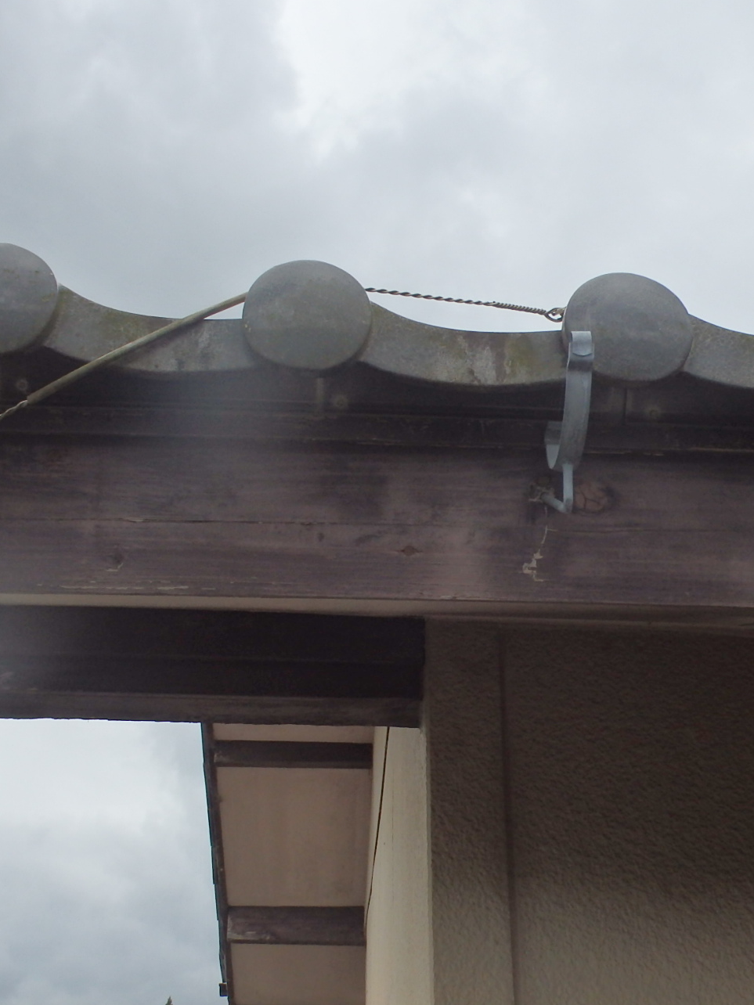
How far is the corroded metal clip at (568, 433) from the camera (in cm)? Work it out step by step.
Edges: (583, 331), (553, 509)
Real size ≈ 15.2 cm
Apparent size = √((583 - 553)² + (509 - 331)²) = 181 px
Focal length ≈ 1220 px
Depth = focal length · real size / apparent size = 1220 · 15.2 / 181 = 102.5 cm
